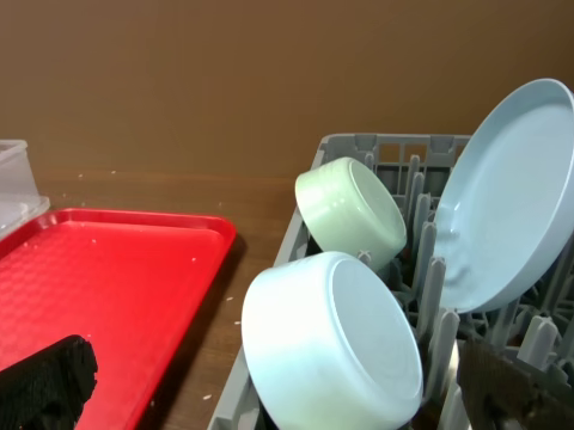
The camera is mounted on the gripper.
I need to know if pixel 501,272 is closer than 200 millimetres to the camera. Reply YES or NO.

NO

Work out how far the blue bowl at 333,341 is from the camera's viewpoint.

about 199 millimetres

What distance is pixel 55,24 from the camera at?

about 598 millimetres

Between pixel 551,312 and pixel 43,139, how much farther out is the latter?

about 363 millimetres

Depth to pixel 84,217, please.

about 537 millimetres

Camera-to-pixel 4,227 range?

about 523 millimetres

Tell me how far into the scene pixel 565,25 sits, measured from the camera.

about 481 millimetres

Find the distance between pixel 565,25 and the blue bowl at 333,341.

about 518 millimetres

